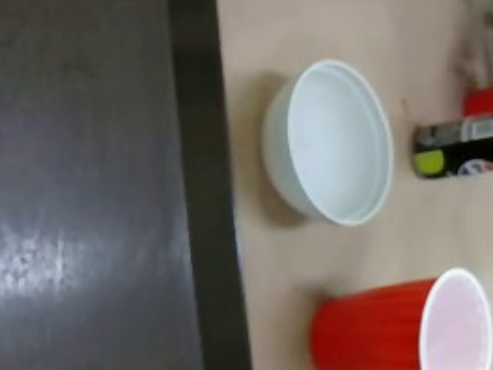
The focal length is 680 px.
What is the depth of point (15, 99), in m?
0.33
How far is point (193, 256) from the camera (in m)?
0.41
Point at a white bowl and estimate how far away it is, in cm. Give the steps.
Position in the image: (327, 139)
Edges: (328, 60), (328, 219)
Size in pixels = 219 − 60 = 159 px
True size ≈ 11.3 cm
Distance = focal length × true size ÷ size in pixels = 680 × 11.3 ÷ 159 = 48.3 cm
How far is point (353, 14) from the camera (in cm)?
55.0
